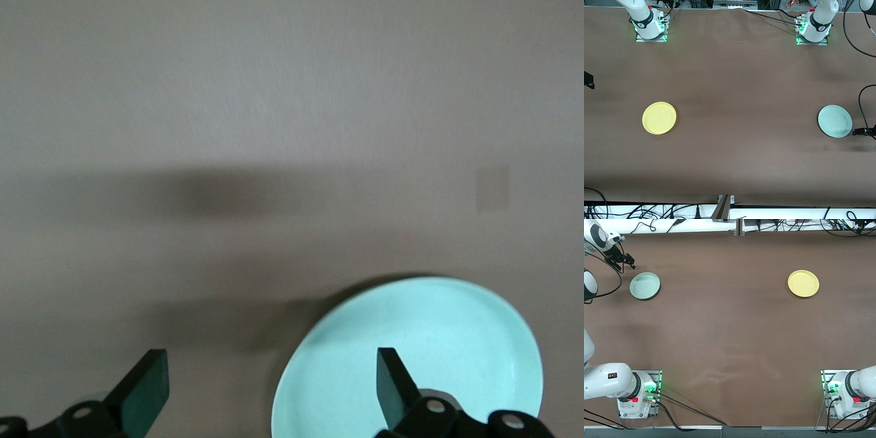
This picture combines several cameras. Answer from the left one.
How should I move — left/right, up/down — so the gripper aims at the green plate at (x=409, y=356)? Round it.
4 in right, 1 in down
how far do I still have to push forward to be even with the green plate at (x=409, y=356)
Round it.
roughly 3 in
